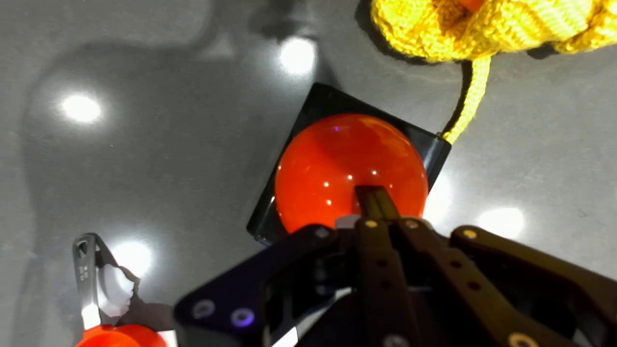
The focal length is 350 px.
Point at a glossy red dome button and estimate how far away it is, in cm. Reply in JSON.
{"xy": [350, 152], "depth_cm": 18.4}
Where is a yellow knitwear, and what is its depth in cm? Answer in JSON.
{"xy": [431, 29], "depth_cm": 26.3}
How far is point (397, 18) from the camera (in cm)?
26.2
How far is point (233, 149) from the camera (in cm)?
30.0
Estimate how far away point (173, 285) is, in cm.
30.6
